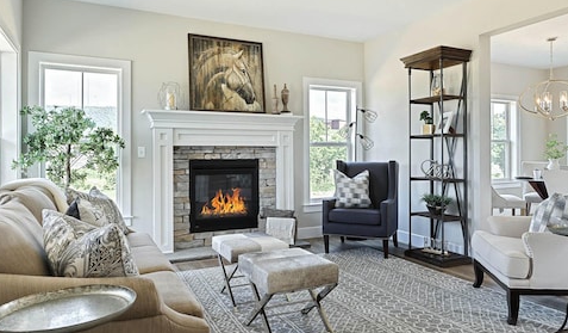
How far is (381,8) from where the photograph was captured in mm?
4718

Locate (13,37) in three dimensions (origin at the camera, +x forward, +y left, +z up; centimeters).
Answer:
(391, 239, 114)

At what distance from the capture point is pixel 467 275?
3.82 meters

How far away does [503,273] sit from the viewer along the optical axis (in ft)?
9.08

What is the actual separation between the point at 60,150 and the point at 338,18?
3.37 m

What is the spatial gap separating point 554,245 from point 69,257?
2776 millimetres

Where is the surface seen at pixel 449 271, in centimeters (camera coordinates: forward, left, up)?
(396, -163, -103)

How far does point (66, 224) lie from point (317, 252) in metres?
3.40

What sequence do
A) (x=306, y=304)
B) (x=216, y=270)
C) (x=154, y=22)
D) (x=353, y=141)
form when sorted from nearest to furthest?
(x=306, y=304) < (x=216, y=270) < (x=154, y=22) < (x=353, y=141)

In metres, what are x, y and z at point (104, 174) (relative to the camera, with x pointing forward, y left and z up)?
(4.70, 1.96, -0.10)

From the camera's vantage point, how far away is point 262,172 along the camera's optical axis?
17.9ft

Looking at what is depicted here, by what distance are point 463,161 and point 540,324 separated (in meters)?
2.12

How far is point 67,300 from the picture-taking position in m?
1.43

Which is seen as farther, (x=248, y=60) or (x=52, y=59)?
(x=248, y=60)

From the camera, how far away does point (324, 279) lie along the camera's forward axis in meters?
2.52

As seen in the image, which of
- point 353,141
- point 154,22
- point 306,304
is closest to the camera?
point 306,304

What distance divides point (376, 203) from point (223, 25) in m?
2.90

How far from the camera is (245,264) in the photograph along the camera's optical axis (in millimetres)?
2747

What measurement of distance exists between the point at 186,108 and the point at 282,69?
1384 mm

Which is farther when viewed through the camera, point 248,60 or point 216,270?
point 248,60

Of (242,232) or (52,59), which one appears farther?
(242,232)

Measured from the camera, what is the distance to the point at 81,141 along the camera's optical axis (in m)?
4.56

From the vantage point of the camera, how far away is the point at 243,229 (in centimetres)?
532
